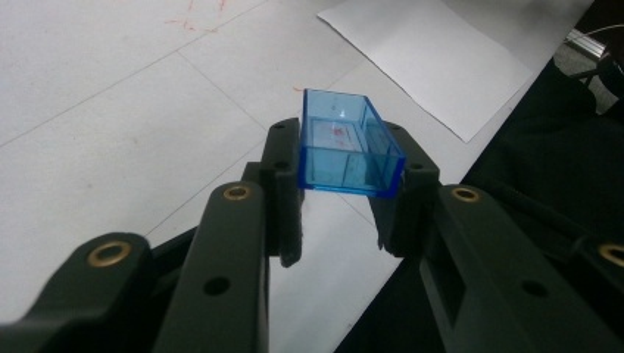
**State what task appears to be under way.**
The gripper seems to be picking up or moving a small item above a white surface.

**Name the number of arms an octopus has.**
Eight

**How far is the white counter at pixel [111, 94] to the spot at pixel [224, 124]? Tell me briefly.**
0.072 metres

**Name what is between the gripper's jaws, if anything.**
A clear blue plastic box

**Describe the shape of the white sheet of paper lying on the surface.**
Flat and rectangular

